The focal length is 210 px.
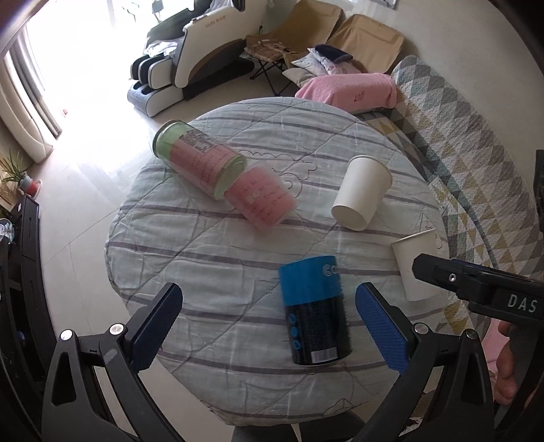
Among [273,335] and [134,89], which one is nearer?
[273,335]

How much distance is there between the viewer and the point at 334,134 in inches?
14.09

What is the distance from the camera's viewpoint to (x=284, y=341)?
215 mm

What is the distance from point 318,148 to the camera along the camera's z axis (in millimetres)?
340

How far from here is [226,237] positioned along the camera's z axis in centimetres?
26.1

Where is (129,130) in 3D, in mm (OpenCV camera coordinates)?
(-1098, -741, 1285)

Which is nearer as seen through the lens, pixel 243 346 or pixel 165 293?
pixel 165 293

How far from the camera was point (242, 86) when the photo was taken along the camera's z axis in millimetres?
1564

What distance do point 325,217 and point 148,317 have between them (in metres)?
0.255

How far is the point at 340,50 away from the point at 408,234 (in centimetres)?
141.8

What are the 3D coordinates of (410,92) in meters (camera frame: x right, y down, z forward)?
(0.812, -0.740, 0.801)

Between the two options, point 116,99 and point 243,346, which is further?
point 116,99

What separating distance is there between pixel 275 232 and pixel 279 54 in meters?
1.555

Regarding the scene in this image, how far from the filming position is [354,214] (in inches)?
9.70

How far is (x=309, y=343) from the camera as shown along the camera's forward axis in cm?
17.2

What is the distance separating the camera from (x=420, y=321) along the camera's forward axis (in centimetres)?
22.8

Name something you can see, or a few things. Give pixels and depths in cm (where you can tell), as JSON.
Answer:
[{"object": "round cloth-covered table", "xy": [218, 245], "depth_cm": 25.6}, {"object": "patterned quilt", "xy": [475, 152]}]

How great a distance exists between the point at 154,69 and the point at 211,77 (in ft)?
1.767
